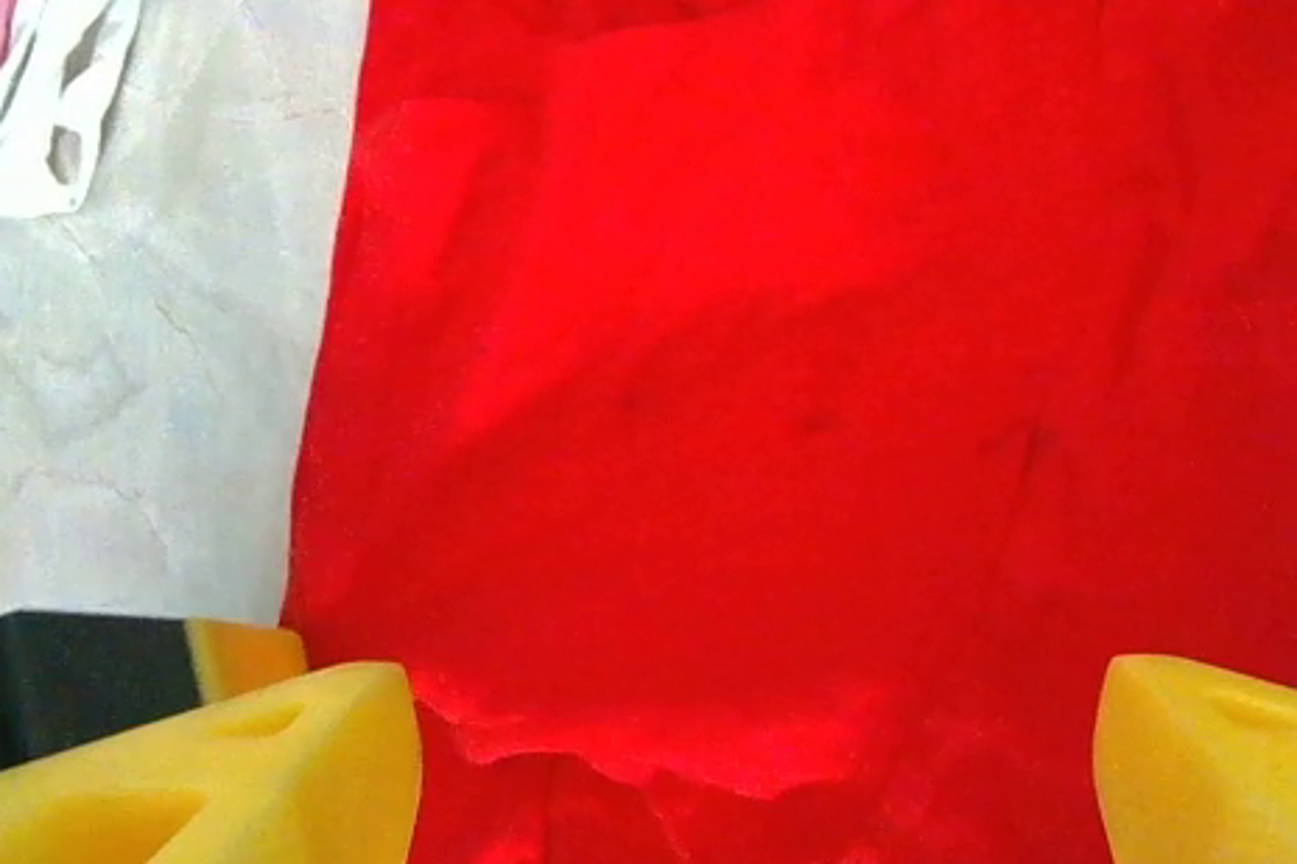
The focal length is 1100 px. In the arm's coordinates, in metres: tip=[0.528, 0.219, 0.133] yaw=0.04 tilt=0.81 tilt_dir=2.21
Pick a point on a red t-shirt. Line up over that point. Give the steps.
Red t-shirt: pixel (890, 244)
Where the gripper would land: (1085, 609)
Error right in the image ≈ -0.032 m
Error up in the image ≈ 0.066 m
Image right, in the arm's axes = (cos(yaw), sin(yaw)) = (cos(0.04), sin(0.04)) = (0.999, 0.040)
Image up, in the arm's axes = (-sin(yaw), cos(yaw)) = (-0.040, 0.999)
Move = error right * image right + error up * image up = -0.032 * (0.999, 0.040) + 0.066 * (-0.040, 0.999) = (-0.035, 0.065) m
Target = tip + move = (0.528, 0.219) + (-0.035, 0.065) = (0.493, 0.284) m
Length of the move = sqrt((-0.035)^2 + 0.065^2) = 0.074 m
Already lined up (within 0.02 m)? 0.074 >= 0.02, so no
